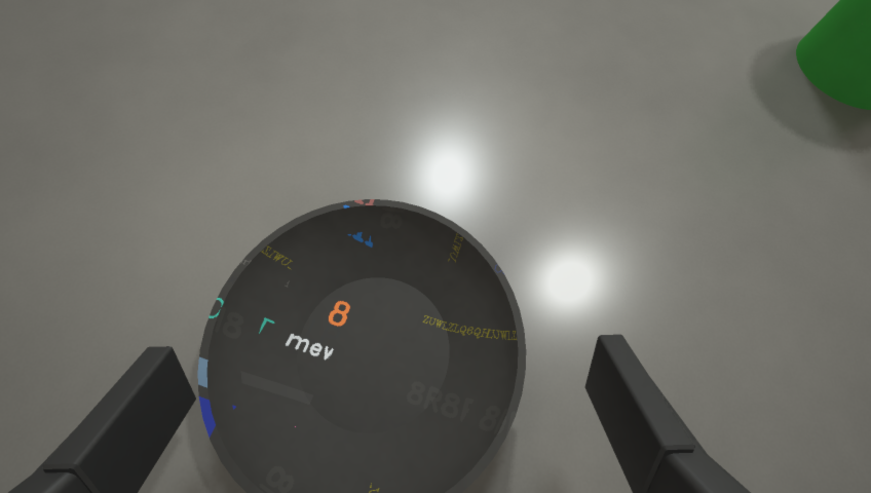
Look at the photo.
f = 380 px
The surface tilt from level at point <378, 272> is 38°.
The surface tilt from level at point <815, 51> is 87°.
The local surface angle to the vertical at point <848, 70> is 3°.
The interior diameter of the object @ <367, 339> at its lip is 8 centimeters.
